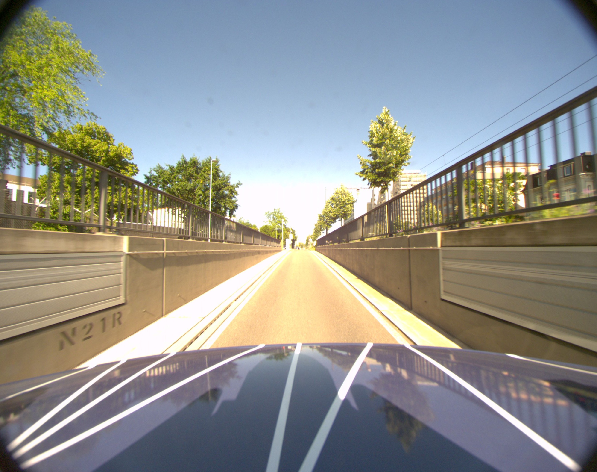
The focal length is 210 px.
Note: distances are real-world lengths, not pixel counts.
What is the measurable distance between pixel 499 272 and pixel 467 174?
61.8 m

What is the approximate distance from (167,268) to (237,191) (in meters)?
34.6

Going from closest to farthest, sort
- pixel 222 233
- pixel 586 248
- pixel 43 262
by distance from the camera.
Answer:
1. pixel 586 248
2. pixel 43 262
3. pixel 222 233

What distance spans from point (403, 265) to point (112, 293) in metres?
5.02

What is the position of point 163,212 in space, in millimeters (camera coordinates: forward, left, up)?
(4533, 2953, 549)

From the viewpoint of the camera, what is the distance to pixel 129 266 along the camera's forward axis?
3.35m

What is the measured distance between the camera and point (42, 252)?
2.27 m

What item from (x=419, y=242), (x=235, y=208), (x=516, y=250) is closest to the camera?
(x=516, y=250)

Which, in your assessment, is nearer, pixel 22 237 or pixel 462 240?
pixel 22 237

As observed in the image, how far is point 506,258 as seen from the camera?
2.22 metres

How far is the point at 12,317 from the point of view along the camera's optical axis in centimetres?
200

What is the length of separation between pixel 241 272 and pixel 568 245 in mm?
9296

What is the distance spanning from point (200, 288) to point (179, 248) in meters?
1.46

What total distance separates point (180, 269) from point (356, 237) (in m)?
6.61

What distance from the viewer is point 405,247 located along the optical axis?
4250 mm

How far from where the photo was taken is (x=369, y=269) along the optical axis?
6500 mm

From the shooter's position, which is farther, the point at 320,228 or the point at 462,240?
the point at 320,228

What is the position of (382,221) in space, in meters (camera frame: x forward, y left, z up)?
(6.01, -2.39, 0.49)

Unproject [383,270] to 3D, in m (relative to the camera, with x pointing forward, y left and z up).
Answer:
(5.39, -2.17, -0.82)

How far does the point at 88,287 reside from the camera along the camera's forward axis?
2716mm

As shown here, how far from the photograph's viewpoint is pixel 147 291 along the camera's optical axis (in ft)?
12.2

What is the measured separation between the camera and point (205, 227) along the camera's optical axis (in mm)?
6504

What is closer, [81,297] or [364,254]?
[81,297]
